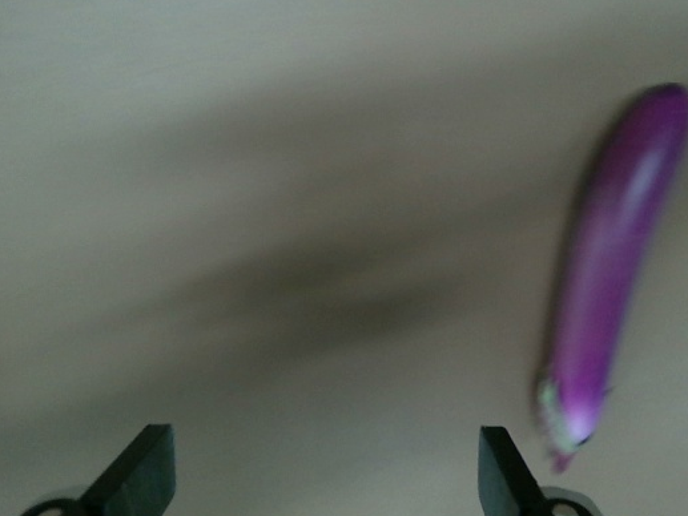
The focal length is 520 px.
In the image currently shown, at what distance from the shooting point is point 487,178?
27.1 centimetres

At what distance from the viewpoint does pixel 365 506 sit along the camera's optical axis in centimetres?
34.1

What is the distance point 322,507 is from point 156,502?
0.721ft

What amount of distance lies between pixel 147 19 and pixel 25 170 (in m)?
0.09

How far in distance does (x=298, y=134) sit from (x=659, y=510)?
385mm

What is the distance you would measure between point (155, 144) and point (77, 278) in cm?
7.9

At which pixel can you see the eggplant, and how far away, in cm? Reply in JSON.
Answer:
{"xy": [616, 263], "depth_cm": 26.3}

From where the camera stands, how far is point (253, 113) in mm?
244

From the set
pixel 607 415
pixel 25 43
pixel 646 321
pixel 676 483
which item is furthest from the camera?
pixel 676 483

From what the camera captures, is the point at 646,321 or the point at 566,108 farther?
the point at 646,321

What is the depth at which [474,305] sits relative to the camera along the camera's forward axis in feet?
0.98

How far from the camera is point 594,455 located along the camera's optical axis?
1.176ft

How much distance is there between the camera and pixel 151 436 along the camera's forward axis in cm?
14.3

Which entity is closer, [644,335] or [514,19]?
[514,19]

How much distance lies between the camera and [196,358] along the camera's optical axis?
0.28 meters

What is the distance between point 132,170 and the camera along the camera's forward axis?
246 millimetres

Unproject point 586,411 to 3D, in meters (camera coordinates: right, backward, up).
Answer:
(0.146, -0.306, -0.092)

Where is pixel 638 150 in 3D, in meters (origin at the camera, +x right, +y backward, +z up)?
(0.150, -0.255, 0.055)
